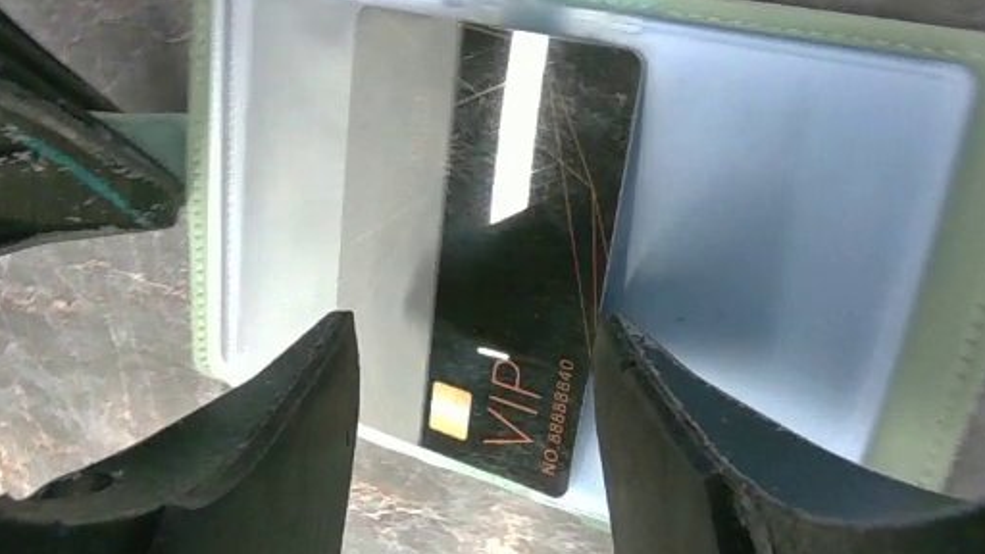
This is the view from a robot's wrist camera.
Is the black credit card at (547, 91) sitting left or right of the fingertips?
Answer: right
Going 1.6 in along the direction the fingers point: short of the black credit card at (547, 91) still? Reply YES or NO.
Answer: NO.
